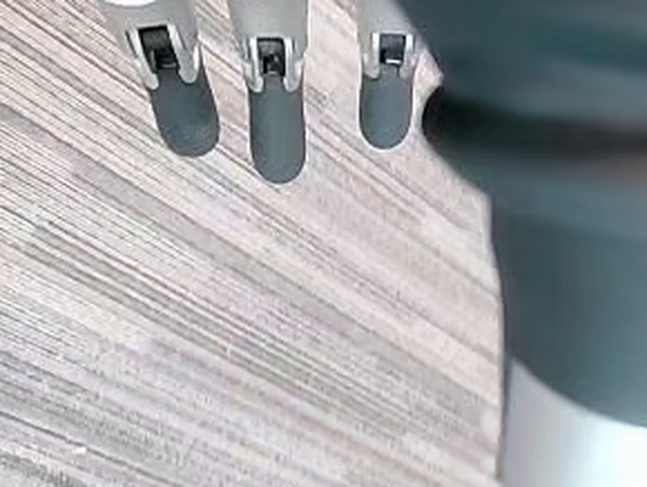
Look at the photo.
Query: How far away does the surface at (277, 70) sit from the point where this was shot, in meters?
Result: The depth is 0.154 meters.
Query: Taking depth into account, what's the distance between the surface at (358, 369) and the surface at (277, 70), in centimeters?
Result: Straight line: 54.9 centimeters.
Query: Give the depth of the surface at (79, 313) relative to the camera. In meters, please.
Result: The depth is 0.536 meters.
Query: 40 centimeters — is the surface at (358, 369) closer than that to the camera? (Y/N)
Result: N
